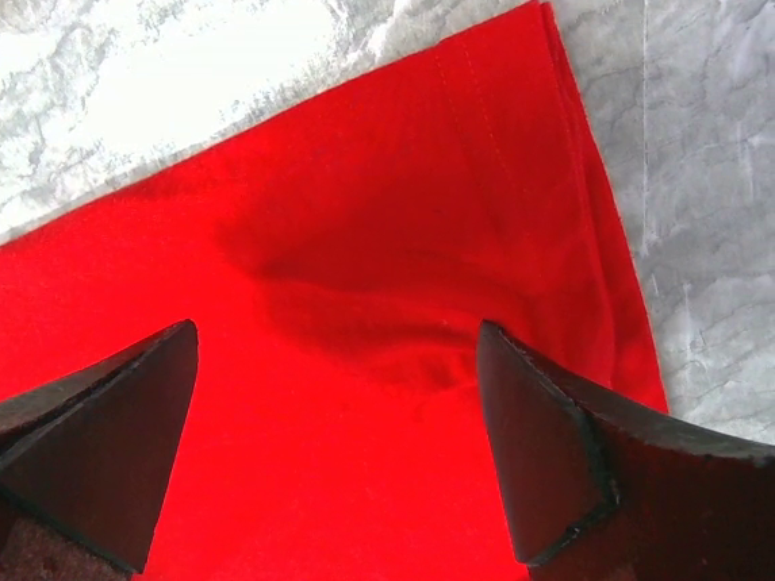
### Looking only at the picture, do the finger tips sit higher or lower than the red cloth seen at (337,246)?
Lower.

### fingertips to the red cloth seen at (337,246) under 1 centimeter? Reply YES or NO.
NO.

